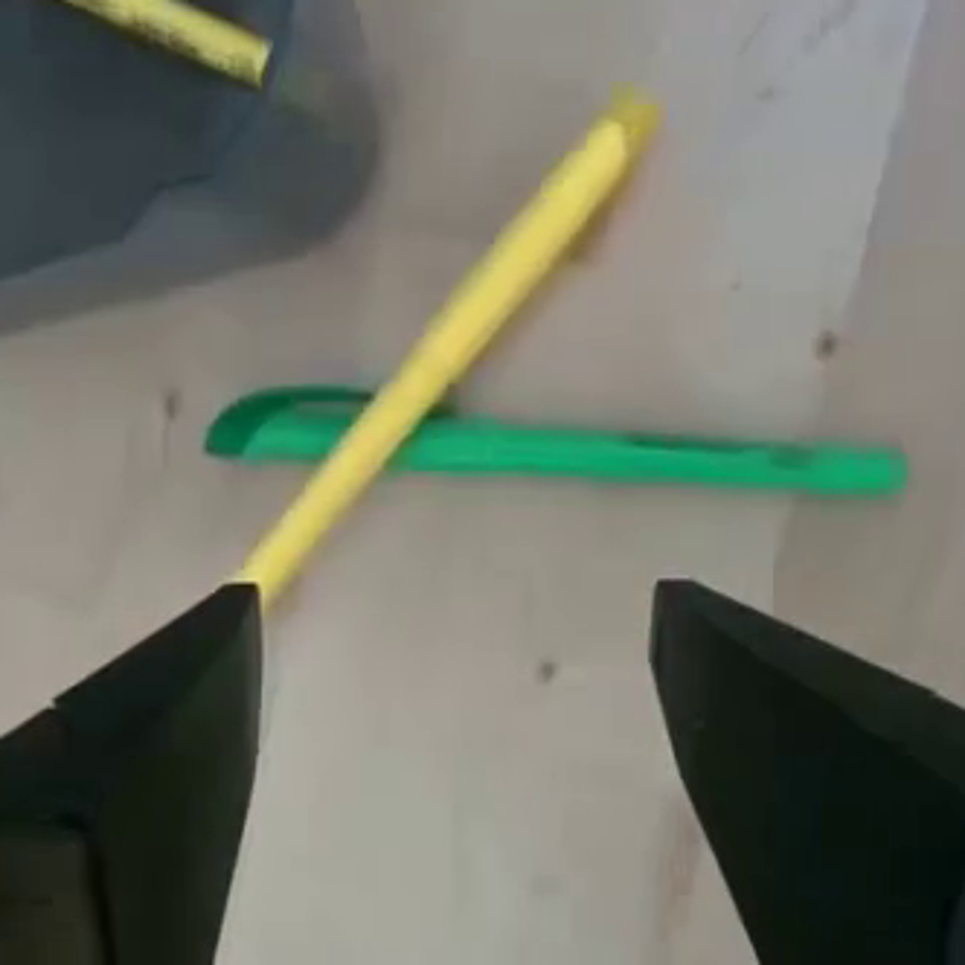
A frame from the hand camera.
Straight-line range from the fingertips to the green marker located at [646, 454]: 0.09 meters.
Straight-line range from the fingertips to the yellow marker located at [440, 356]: 0.10 meters.
